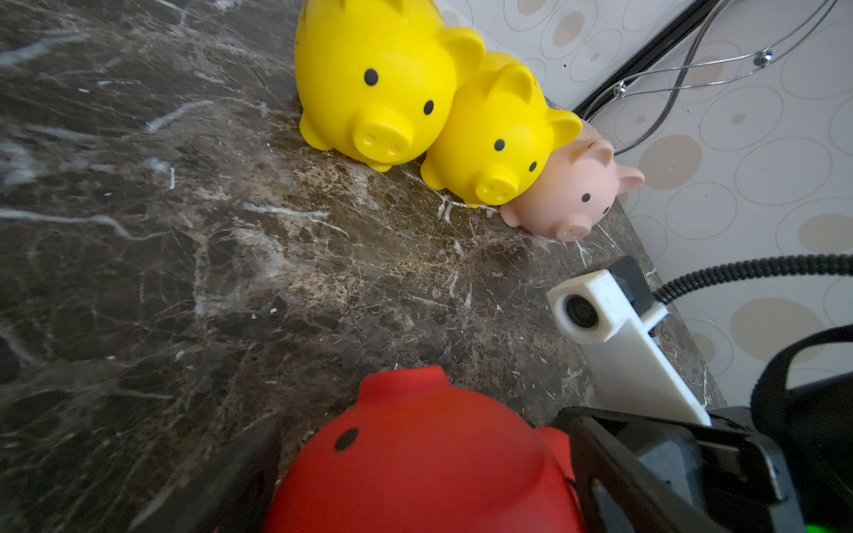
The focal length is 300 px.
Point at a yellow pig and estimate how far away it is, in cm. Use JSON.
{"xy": [383, 65], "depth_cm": 15.5}
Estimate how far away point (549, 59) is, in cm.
60.5
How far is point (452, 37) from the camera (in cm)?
16.3
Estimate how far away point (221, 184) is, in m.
0.16
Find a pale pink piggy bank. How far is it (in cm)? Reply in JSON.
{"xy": [567, 200], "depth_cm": 26.6}
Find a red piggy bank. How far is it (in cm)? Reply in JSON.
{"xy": [428, 459], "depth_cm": 7.8}
